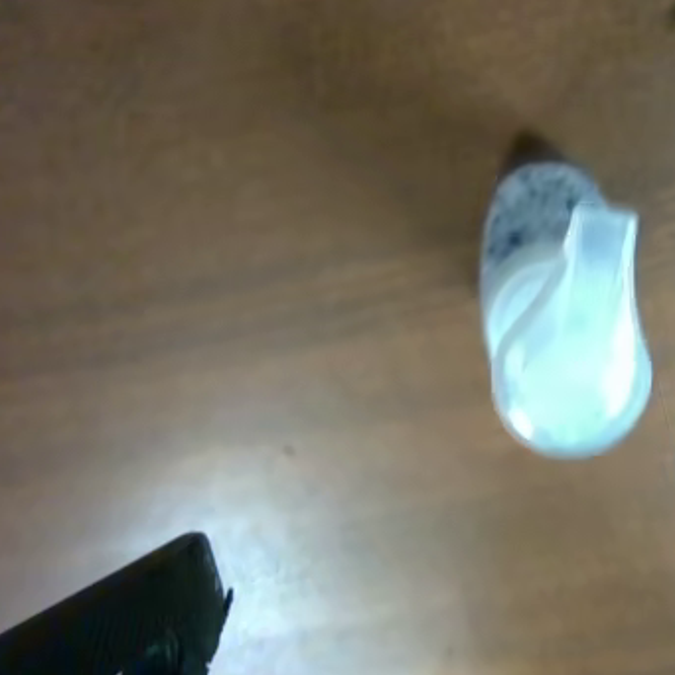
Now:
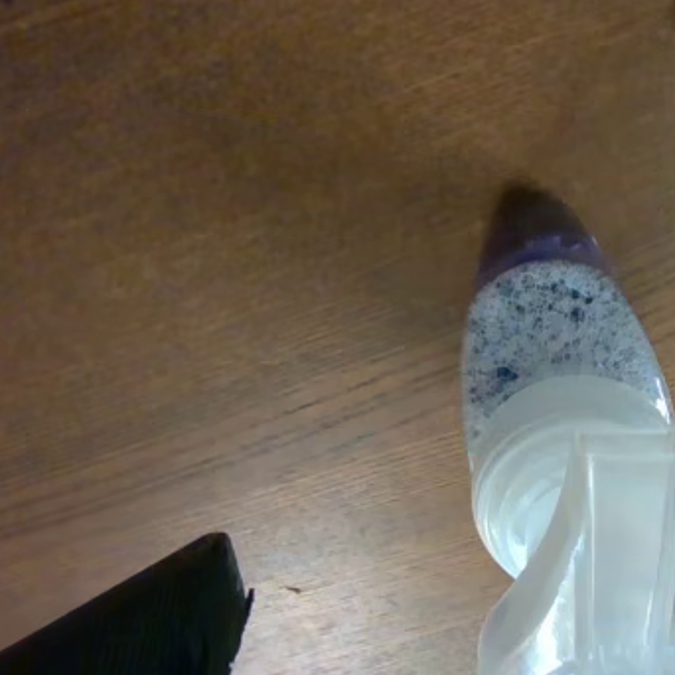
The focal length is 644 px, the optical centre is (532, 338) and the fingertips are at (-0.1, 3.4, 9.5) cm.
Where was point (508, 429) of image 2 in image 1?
[519, 266]
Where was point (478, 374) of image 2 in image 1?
[496, 235]
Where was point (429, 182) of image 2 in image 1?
[461, 120]
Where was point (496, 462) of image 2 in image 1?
[502, 287]
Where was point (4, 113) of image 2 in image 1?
[126, 11]
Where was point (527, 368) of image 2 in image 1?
[532, 233]
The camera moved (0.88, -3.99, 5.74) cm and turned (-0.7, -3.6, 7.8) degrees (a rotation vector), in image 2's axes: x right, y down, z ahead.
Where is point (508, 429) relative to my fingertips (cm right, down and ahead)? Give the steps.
Same point in image 1: (519, 266)
Lens distortion: small
With the camera's turn undone = (519, 266) rotated by (0.7, 3.6, -7.8) degrees = (549, 258)
Shift in y = 258 - 429 = -171 px
Pixels from centre = 258 - 338 = -80 px
Depth = (focal length × move down - pixels from centre × move ahead) / shift = (644 × (-3.99) - (-80) × 5.74) / (-171) = (-2569.56 - (-459.2)) / (-171) = -2110.36 / (-171) = 12.3 cm
Right of the camera = (x - centre x) × depth / focal length = (508 - 532) × 12.3 / 644 = -0.5 cm
Down from the camera = (y - centre y) × depth / focal length = (429 - 338) × 12.3 / 644 = 1.7 cm
Offset = (right, down, depth) - fingertips = (-0.5, 1.7, 12.3) - (-0.1, 3.4, 9.5) = (-0.4, -1.7, 2.8) cm
Between the fingers? no
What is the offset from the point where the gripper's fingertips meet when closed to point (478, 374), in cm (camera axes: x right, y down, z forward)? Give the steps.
Same point in image 1: (496, 235)
Lens distortion: small
With the camera's turn undone = (496, 235) rotated by (0.7, 3.6, -7.8) degrees = (522, 230)
Shift in y = 230 - 374 = -144 px
Pixels from centre = 230 - 338 = -108 px
Depth = (focal length × move down - pixels from centre × move ahead) / shift = (644 × (-3.99) - (-108) × 5.74) / (-144) = (-2569.56 - (-619.92)) / (-144) = -1949.64 / (-144) = 13.5 cm
Right of the camera = (x - centre x) × depth / focal length = (478 - 532) × 13.5 / 644 = -1.1 cm
Down from the camera = (y - centre y) × depth / focal length = (374 - 338) × 13.5 / 644 = 0.8 cm
Offset = (right, down, depth) - fingertips = (-1.1, 0.8, 13.5) - (-0.1, 3.4, 9.5) = (-1.0, -2.6, 4.0) cm
Between the fingers? no
